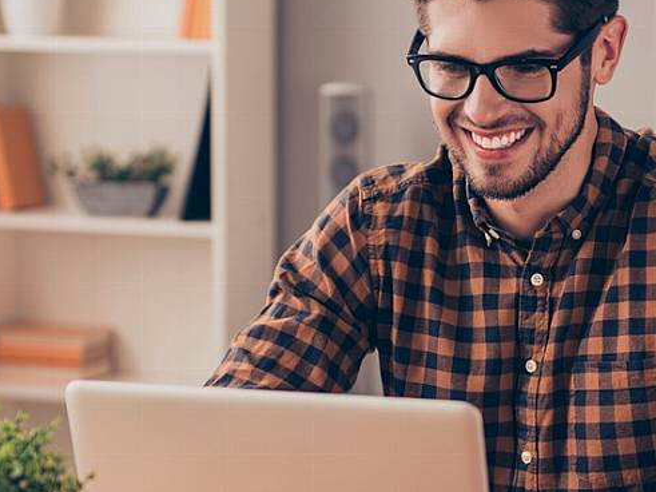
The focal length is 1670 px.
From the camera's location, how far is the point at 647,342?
173 cm

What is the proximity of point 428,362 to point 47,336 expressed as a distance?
6.74 feet

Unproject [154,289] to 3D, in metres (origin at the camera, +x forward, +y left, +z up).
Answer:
(3.77, 0.39, -0.10)

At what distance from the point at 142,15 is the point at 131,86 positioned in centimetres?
16

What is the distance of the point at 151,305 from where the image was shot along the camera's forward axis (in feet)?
12.4

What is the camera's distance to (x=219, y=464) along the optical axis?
1.21 metres

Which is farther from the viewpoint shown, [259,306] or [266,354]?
[259,306]

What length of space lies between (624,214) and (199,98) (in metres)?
2.03

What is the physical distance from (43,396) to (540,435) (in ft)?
6.77

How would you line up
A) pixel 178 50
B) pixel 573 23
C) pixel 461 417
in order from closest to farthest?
1. pixel 461 417
2. pixel 573 23
3. pixel 178 50

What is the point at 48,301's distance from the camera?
153 inches

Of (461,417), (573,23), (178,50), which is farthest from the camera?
(178,50)

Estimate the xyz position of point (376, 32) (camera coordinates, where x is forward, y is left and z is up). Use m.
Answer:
(3.62, -0.10, 0.46)

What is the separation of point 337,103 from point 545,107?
179 centimetres

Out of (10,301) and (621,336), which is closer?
(621,336)

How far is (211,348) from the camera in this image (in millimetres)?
3757

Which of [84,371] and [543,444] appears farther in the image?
[84,371]

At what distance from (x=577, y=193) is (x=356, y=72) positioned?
1.91 meters

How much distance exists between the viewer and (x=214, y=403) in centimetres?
120

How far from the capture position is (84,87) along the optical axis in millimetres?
3783

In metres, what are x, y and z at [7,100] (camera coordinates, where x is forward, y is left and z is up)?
(3.83, 0.73, 0.33)

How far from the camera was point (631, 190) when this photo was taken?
1791 millimetres

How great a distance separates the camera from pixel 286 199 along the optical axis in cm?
372
